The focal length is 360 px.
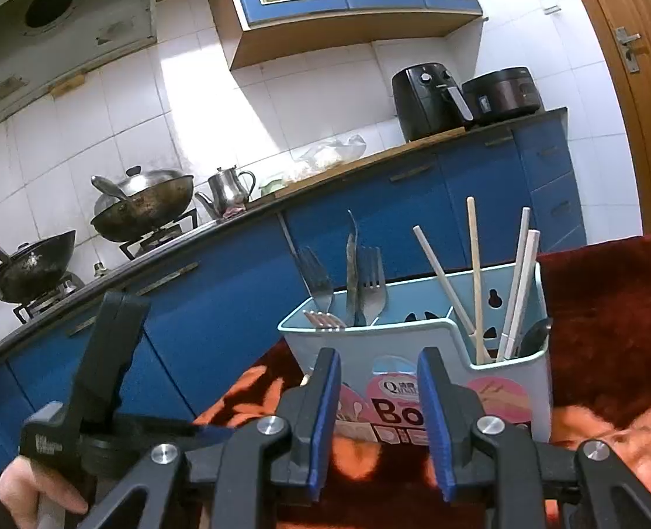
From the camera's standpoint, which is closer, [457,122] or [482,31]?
[457,122]

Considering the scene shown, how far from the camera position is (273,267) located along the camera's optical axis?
0.788m

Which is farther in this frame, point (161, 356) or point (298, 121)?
point (298, 121)

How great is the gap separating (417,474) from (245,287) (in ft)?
2.006

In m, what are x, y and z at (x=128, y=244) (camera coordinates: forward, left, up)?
(0.889, 0.552, 0.056)

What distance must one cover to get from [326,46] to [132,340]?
1.434 metres

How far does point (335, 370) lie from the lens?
110 mm

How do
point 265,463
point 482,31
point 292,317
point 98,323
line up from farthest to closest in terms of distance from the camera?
1. point 482,31
2. point 292,317
3. point 98,323
4. point 265,463

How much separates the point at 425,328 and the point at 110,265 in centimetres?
119.5

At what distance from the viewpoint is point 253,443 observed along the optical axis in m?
0.074

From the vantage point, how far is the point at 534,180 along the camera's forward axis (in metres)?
1.110

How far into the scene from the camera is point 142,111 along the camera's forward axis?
42.22 inches

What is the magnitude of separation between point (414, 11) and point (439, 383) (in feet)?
4.743

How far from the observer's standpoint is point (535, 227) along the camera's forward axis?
44.35 inches

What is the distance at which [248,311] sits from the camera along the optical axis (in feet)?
2.536

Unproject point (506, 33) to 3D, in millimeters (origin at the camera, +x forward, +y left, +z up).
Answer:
(1186, -757, 1034)

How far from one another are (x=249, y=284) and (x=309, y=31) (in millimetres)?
898

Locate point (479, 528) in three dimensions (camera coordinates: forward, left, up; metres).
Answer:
(0.148, -0.081, -0.150)

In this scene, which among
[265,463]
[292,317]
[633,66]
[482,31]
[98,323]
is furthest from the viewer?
[482,31]

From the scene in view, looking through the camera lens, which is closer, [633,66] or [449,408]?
[449,408]

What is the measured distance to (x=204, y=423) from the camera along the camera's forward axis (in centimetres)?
38.0

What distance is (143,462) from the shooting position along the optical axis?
67mm

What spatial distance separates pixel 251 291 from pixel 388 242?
1.187ft
